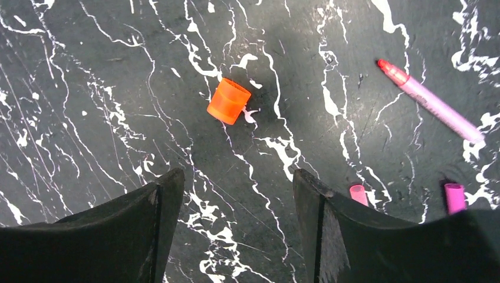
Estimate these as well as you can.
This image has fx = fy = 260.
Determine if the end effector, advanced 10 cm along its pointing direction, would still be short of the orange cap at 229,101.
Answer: no
